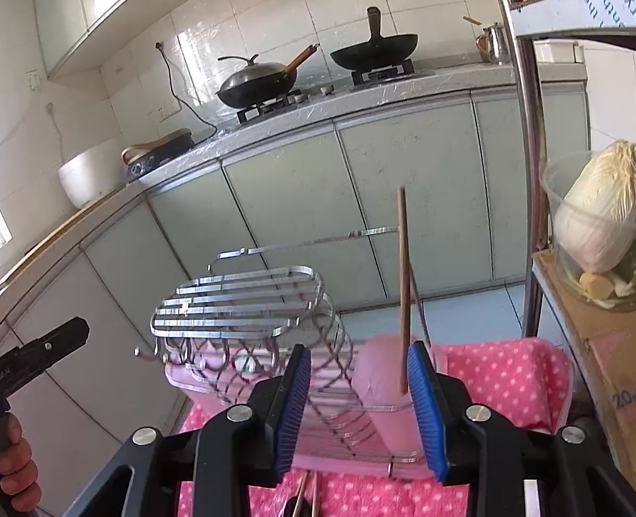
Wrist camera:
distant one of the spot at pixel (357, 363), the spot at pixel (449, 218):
spot at pixel (449, 218)
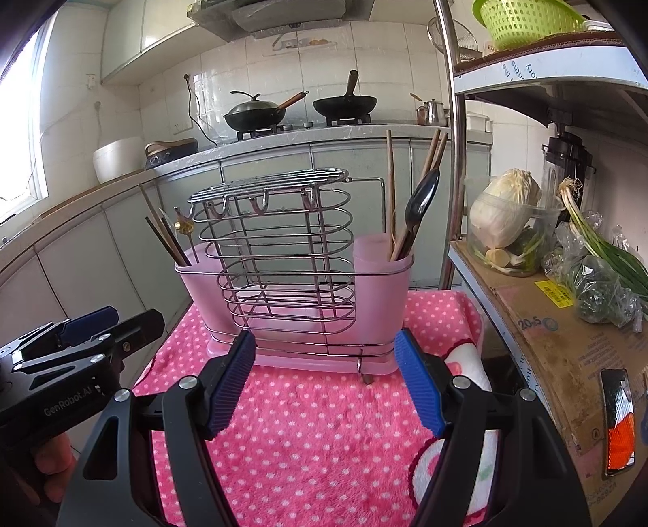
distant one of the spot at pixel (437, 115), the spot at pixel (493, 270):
spot at pixel (437, 115)
